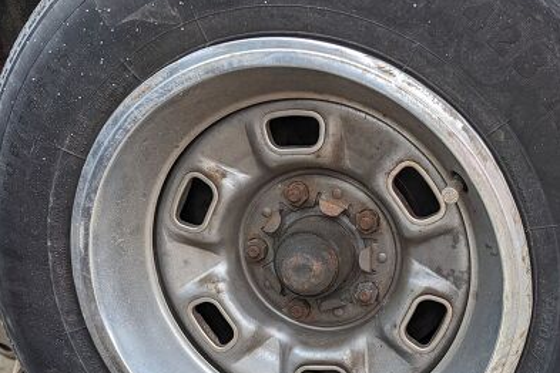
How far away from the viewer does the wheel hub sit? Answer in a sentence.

That's 0.90 metres.

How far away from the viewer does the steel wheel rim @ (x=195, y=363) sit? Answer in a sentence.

That's 0.93 metres.

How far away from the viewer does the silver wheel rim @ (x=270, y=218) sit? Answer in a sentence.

That's 0.92 metres.

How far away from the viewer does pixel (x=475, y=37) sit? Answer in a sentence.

That's 0.77 metres.

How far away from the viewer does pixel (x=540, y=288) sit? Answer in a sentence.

That's 0.80 metres.

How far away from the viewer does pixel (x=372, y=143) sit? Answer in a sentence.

That's 0.87 metres.

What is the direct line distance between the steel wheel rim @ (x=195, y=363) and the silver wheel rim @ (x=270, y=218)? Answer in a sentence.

The distance is about 0.15 metres.

